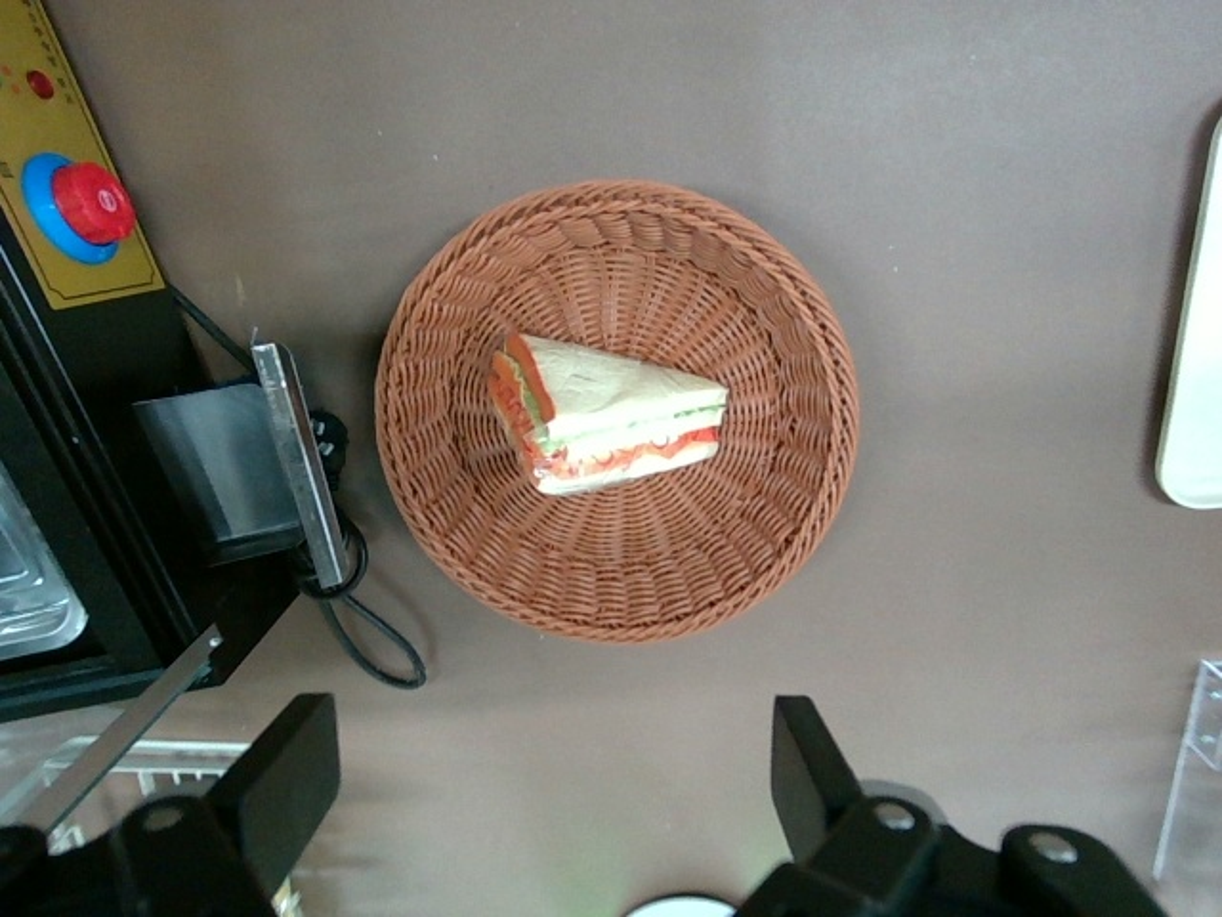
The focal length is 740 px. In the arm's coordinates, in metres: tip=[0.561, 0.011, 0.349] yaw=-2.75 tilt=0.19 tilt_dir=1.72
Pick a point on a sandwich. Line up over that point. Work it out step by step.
Sandwich: at (611, 415)
Spot straight below the gripper: (611, 408)
Gap right in the image ≈ 0.001 m
Gap up in the image ≈ -0.004 m
Image right, in the arm's axes = (cos(yaw), sin(yaw)) = (cos(-2.75), sin(-2.75)) = (-0.924, -0.382)
Image up, in the arm's axes = (-sin(yaw), cos(yaw)) = (0.382, -0.924)
Move = gap right · image right + gap up · image up = 0.001 · (-0.924, -0.382) + (-0.004) · (0.382, -0.924) = (-0.002, 0.003) m
New position = tip + move = (0.561, 0.011) + (-0.002, 0.003) = (0.559, 0.014) m
Distance to move = √((-0.002)² + 0.003²) = 0.004 m
Lined up already (within 0.02 m)? 0.004 < 0.02, so yes
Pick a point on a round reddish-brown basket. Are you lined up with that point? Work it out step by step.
Round reddish-brown basket: at (459, 516)
Spot straight below the gripper: (611, 408)
Gap right in the image ≈ -0.108 m
Gap up in the image ≈ -0.098 m
Image right, in the arm's axes = (cos(yaw), sin(yaw)) = (cos(-2.75), sin(-2.75)) = (-0.924, -0.382)
Image up, in the arm's axes = (-sin(yaw), cos(yaw)) = (0.382, -0.924)
Move = gap right · image right + gap up · image up = -0.108 · (-0.924, -0.382) + (-0.098) · (0.382, -0.924) = (0.062, 0.132) m
New position = tip + move = (0.561, 0.011) + (0.062, 0.132) = (0.623, 0.143) m
Distance to move = √(0.062² + 0.132²) = 0.146 m
Lined up (within 0.02 m)? 0.146 ≥ 0.02, so no
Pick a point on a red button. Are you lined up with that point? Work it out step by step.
Red button: at (73, 201)
Spot straight below the gripper: (611, 408)
Gap right in the image ≈ -0.281 m
Gap up in the image ≈ 0.105 m
Image right, in the arm's axes = (cos(yaw), sin(yaw)) = (cos(-2.75), sin(-2.75)) = (-0.924, -0.382)
Image up, in the arm's axes = (-sin(yaw), cos(yaw)) = (0.382, -0.924)
Move = gap right · image right + gap up · image up = -0.281 · (-0.924, -0.382) + 0.105 · (0.382, -0.924) = (0.300, 0.010) m
New position = tip + move = (0.561, 0.011) + (0.300, 0.010) = (0.861, 0.021) m
Distance to move = √(0.300² + 0.010²) = 0.300 m
Lined up (within 0.02 m)? 0.300 ≥ 0.02, so no
